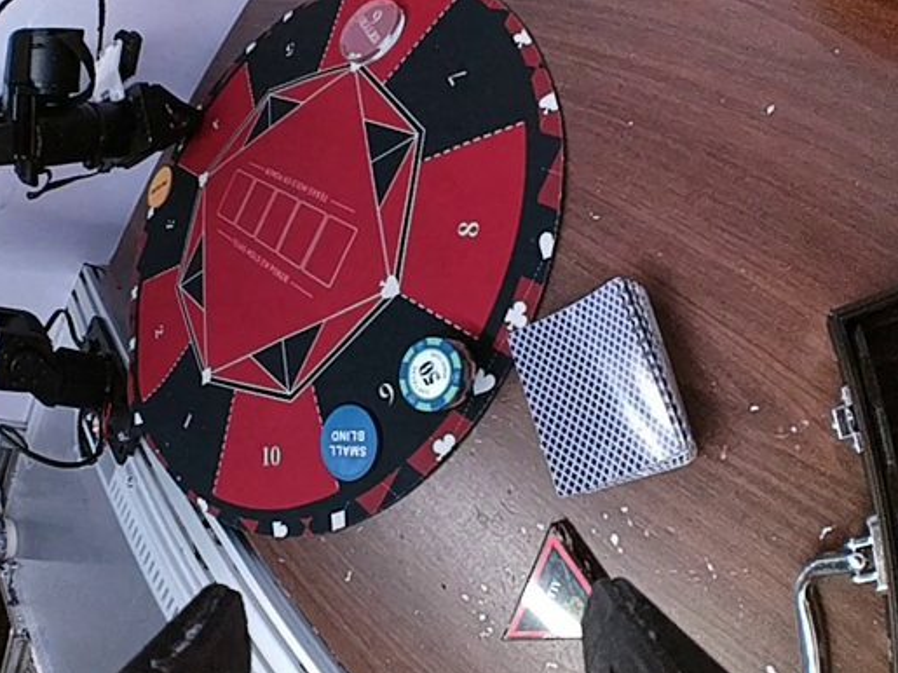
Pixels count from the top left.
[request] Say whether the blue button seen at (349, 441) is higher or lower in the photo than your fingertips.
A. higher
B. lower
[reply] A.
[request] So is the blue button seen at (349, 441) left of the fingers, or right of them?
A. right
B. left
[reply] B.
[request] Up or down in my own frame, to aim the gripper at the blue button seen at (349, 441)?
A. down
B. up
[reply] A.
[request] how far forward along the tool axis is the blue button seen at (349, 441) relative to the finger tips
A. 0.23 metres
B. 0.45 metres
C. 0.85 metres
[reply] A.
